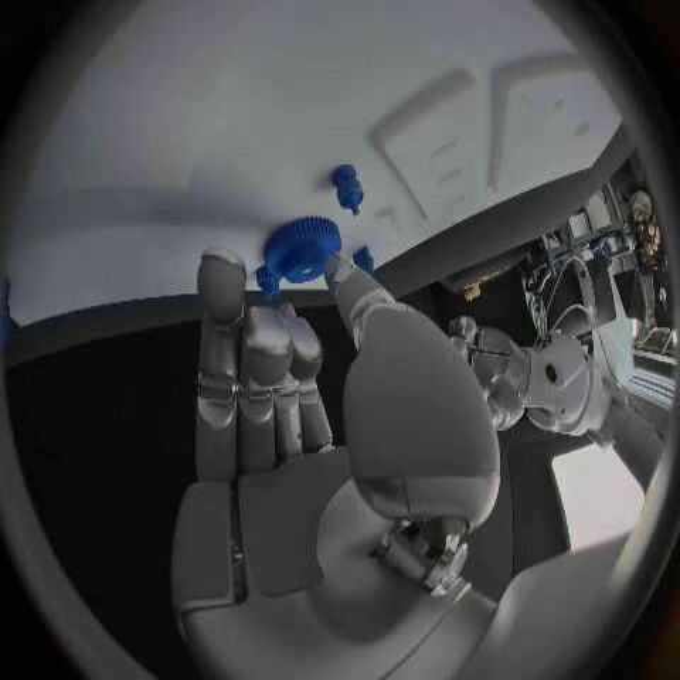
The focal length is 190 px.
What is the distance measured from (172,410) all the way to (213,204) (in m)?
0.499

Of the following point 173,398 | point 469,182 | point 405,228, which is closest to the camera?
point 469,182

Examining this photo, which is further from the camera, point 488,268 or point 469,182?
point 488,268

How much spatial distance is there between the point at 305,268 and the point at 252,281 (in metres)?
0.068

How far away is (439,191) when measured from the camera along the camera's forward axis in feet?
0.354

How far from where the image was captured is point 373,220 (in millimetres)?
139

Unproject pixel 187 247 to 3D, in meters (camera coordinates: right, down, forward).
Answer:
(-0.088, -0.045, 0.090)

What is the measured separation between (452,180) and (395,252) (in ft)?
0.406

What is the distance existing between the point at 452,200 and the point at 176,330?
0.609 meters

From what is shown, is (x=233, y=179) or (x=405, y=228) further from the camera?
(x=405, y=228)

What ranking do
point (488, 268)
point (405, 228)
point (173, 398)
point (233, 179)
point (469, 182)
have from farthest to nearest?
point (488, 268)
point (173, 398)
point (405, 228)
point (469, 182)
point (233, 179)

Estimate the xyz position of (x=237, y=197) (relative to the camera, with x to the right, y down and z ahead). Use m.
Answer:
(-0.048, -0.056, 0.077)

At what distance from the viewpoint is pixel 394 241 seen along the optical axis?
18.8 cm

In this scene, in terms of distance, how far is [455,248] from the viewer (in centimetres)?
28.4

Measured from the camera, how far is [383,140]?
0.067 meters

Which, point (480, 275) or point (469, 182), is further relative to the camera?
point (480, 275)

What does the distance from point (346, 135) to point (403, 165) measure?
1.39 inches

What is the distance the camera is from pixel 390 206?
0.126 metres

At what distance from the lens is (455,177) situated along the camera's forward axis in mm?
95

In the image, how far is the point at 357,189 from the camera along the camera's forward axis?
0.082 m

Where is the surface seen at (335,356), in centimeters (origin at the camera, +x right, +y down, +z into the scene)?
(0.6, 5.7, 84.6)

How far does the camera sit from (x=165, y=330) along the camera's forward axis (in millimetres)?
393
